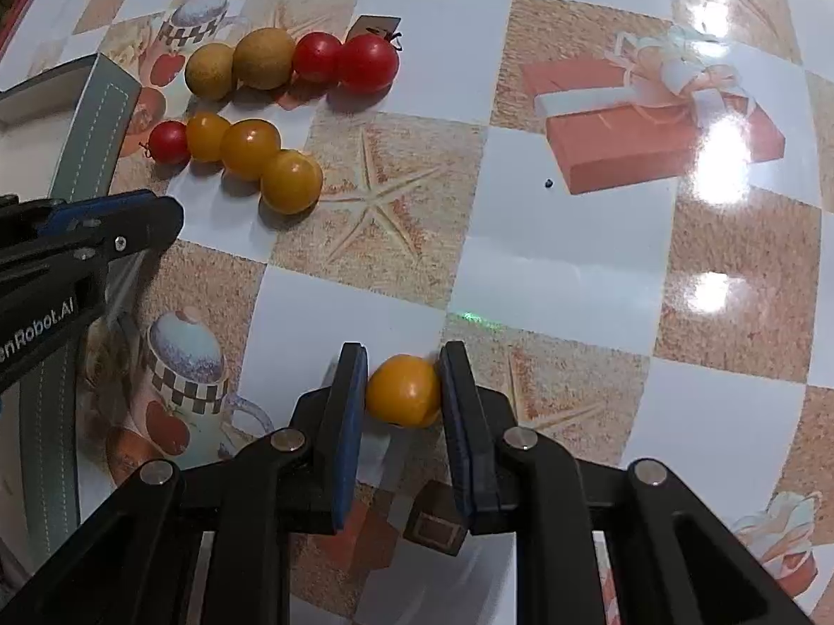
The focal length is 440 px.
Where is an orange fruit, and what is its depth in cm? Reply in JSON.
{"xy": [404, 395], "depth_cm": 11.1}
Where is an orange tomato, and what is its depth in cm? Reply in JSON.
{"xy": [248, 147], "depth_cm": 14.4}
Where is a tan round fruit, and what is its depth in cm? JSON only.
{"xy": [263, 54], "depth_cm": 14.8}
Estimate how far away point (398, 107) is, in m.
0.152
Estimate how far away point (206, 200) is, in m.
0.166
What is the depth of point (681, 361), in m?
0.111
